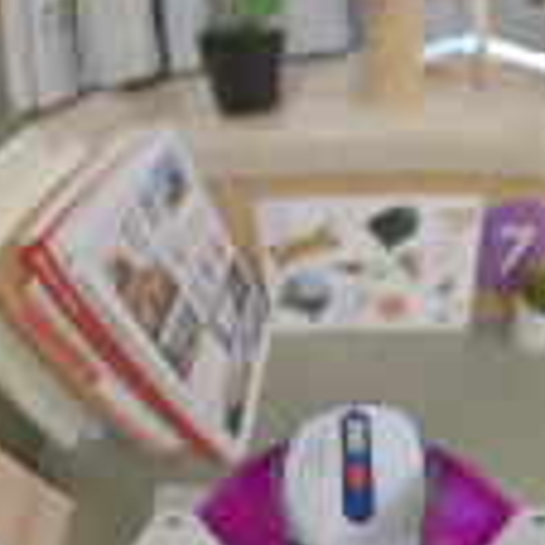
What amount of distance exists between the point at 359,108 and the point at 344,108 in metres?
0.014

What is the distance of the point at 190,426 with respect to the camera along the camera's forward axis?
31.6 cm

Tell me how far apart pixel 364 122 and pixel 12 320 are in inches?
12.53

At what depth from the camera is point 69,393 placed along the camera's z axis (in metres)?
0.348

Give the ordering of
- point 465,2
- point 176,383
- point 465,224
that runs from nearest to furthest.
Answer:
point 176,383 < point 465,224 < point 465,2

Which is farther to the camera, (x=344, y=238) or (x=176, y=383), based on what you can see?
(x=344, y=238)

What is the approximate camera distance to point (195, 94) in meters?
0.502

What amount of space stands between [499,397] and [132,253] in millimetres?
337

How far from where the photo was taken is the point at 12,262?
0.253 meters

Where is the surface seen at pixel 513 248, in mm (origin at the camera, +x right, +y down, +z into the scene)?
(234, -25, 366)

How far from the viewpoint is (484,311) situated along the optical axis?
0.421 meters

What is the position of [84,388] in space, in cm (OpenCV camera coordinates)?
(-15.0, 8.7, 29.6)

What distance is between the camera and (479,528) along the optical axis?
8.3cm

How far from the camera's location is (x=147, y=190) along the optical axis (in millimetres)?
294

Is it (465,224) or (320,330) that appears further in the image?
(320,330)

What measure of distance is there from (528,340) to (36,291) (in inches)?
17.14

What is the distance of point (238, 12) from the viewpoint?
350 mm

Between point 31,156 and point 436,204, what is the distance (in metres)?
0.382

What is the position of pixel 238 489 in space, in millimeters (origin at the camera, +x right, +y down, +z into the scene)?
(-12, 65, 116)

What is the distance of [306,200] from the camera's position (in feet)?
1.227

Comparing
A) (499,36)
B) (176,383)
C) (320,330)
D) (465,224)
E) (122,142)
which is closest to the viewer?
(176,383)

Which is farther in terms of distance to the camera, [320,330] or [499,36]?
[499,36]

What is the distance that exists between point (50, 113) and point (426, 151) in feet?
2.166
